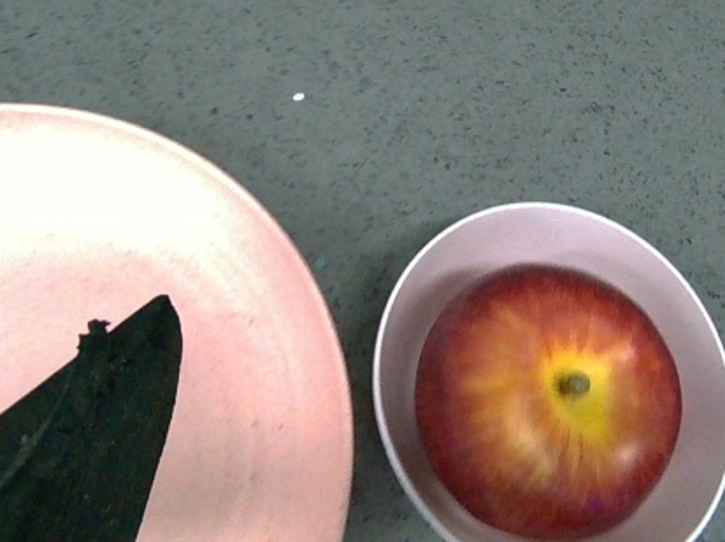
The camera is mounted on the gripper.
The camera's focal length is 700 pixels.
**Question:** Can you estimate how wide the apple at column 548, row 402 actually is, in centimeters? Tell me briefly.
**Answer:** Approximately 7.7 centimeters.

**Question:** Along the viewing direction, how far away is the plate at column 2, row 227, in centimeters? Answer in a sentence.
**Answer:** The plate at column 2, row 227 sits about 24.0 centimeters away.

